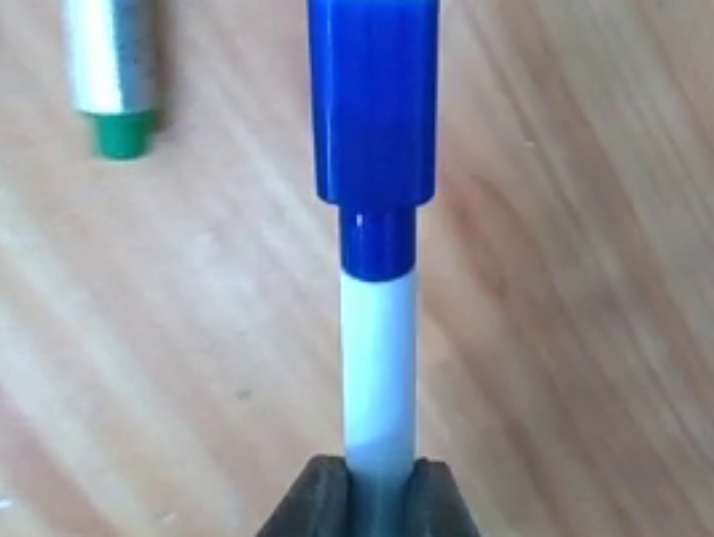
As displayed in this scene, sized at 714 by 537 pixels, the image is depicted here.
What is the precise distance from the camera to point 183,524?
0.20 meters

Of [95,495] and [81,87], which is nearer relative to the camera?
[81,87]

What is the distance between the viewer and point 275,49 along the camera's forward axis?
15.9 centimetres

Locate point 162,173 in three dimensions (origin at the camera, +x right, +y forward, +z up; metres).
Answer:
(-0.031, 0.171, 0.015)

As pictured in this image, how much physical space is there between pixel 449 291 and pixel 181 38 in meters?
0.06

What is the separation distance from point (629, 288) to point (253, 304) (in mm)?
62

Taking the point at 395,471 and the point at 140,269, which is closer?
the point at 395,471

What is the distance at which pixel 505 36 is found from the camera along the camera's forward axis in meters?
0.15

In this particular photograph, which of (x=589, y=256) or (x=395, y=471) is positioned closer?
(x=395, y=471)

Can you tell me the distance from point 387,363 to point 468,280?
46 millimetres

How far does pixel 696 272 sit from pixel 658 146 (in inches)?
0.85

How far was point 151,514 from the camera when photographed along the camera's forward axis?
0.661ft

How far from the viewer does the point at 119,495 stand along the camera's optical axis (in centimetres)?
20.1

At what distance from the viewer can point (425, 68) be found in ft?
0.34

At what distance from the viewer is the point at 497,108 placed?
0.512ft

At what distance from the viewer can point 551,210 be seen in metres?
0.16

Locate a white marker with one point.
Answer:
[377,358]

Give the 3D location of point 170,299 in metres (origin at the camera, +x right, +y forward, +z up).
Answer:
(-0.031, 0.180, -0.006)
